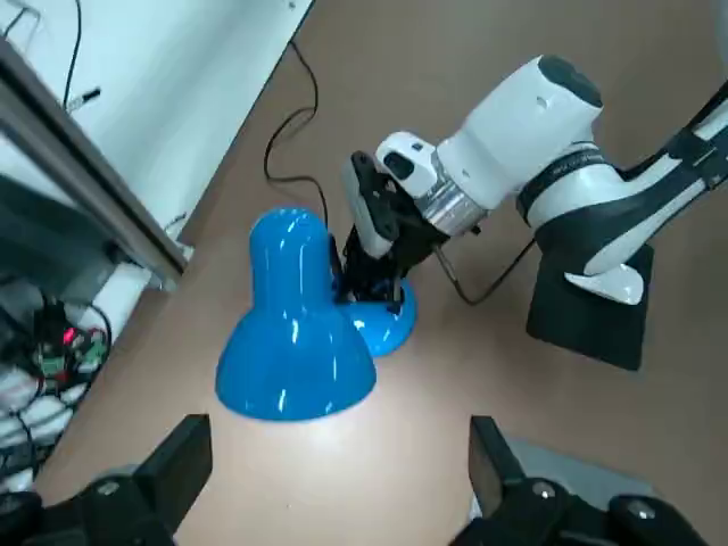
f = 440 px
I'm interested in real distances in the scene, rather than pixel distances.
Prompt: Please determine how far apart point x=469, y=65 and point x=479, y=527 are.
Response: Around 85.2 cm

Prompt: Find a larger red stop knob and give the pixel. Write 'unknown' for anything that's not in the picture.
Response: unknown

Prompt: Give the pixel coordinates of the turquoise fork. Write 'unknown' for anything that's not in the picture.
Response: unknown

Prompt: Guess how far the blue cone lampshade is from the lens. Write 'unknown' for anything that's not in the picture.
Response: Around 29.0 cm

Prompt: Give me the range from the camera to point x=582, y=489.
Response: Around 52.9 cm

